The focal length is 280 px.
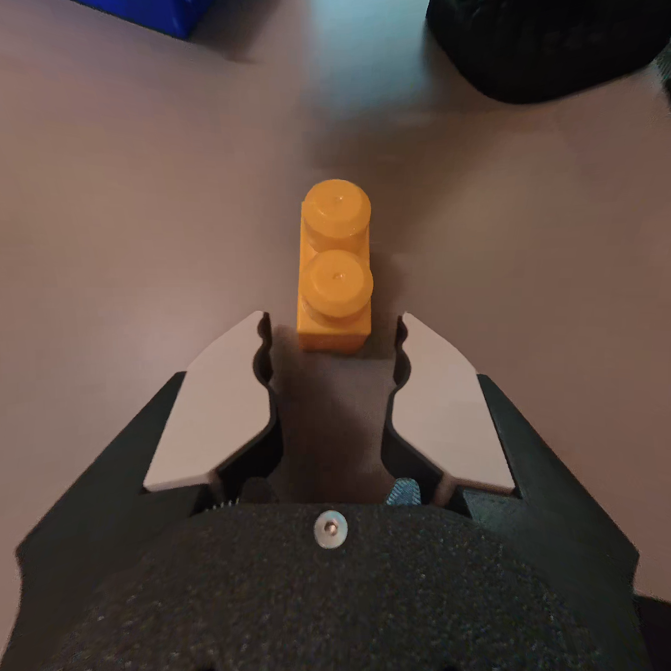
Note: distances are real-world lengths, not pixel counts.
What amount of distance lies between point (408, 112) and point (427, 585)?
0.249 m

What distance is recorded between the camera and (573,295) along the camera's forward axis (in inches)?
6.76

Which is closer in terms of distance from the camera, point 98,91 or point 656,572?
point 656,572

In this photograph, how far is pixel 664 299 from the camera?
175 millimetres

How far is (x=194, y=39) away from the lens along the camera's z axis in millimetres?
197

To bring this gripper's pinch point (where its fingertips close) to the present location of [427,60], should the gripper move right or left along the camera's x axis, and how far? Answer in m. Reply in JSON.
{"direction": "right", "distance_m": 0.070}

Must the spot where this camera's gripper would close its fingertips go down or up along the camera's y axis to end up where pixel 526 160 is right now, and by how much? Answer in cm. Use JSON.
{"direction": "up", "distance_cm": 11.1}

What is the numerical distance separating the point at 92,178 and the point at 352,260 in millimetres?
176

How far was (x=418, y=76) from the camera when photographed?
8.04 inches

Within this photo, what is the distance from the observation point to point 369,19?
0.214 metres

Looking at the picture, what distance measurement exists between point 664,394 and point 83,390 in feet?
1.029

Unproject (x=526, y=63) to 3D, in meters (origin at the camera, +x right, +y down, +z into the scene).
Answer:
(0.129, -0.184, 0.191)

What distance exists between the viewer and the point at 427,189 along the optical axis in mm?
182

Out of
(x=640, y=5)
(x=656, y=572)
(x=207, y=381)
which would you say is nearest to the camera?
(x=207, y=381)

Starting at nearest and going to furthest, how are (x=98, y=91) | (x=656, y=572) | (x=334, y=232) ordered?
(x=334, y=232), (x=656, y=572), (x=98, y=91)

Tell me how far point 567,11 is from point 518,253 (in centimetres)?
18.8

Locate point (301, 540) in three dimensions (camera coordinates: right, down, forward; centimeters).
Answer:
(-0.6, 3.5, 4.8)

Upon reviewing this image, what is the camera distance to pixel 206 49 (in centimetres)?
19.6

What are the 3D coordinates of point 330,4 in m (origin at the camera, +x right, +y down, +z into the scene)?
(-0.004, -0.253, 0.215)

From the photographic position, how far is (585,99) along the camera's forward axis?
0.210 m

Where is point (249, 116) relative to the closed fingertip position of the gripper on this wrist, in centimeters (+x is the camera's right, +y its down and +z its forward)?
(-5.5, -13.5, 4.2)

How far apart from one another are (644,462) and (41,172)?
1.233 ft

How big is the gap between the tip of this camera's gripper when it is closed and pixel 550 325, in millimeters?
130

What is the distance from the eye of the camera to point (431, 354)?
99mm

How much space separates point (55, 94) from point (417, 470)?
0.293 metres

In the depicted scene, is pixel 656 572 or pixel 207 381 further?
pixel 656 572

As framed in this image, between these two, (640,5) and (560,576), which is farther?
(640,5)
